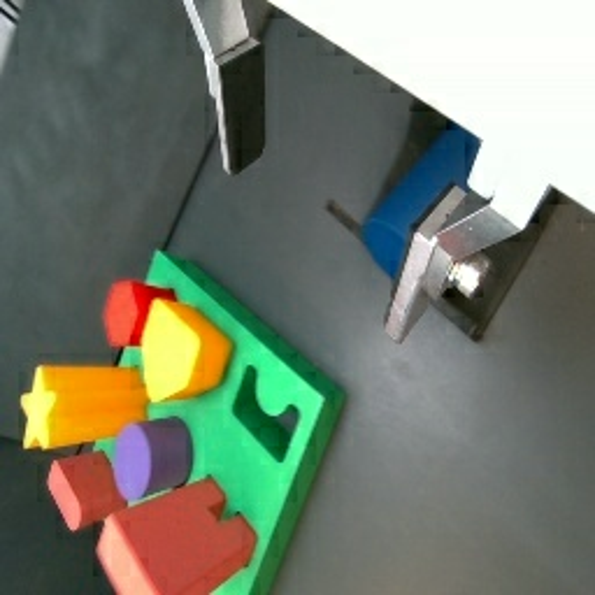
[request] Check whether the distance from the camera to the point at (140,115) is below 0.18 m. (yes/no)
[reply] No
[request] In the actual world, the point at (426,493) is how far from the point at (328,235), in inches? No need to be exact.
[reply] The distance is about 7 in.
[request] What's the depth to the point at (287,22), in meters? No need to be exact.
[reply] Maybe 0.40 m.
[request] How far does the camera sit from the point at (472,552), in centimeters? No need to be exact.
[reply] Roughly 27 cm from the viewpoint.
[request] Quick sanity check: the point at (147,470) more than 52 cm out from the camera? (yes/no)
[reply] No
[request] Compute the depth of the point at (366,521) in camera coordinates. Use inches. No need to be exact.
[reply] I'd say 12 in.
